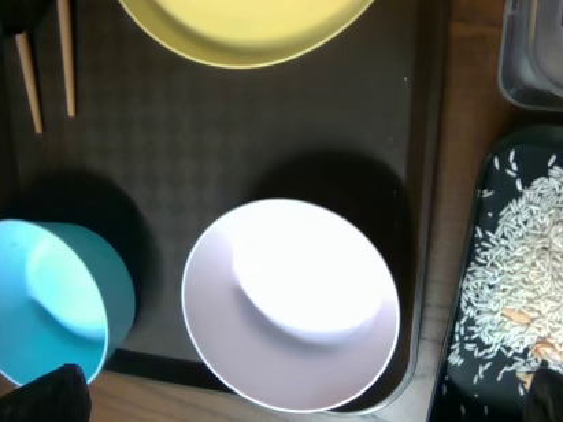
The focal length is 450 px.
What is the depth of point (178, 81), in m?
0.272
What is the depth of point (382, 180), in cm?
25.3
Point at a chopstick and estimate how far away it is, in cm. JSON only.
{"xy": [23, 48], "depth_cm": 29.1}
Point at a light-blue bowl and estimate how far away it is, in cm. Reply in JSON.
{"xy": [45, 281], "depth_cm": 33.3}
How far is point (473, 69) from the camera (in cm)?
23.0
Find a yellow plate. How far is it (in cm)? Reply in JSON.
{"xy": [228, 33], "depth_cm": 25.5}
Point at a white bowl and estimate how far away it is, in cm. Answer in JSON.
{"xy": [288, 289], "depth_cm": 27.7}
